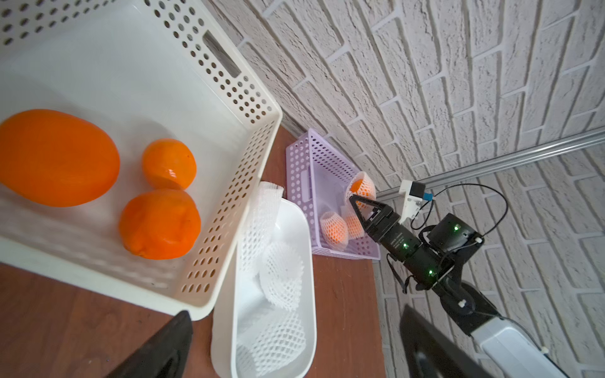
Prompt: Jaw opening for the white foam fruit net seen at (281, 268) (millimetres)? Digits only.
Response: 60

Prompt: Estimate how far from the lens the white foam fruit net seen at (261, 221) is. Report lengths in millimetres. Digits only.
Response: 285

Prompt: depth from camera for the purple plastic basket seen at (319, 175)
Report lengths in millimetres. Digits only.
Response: 615

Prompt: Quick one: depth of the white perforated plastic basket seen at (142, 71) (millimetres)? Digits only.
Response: 291

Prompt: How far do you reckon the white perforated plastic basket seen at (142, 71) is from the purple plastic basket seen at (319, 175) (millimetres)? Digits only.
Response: 438

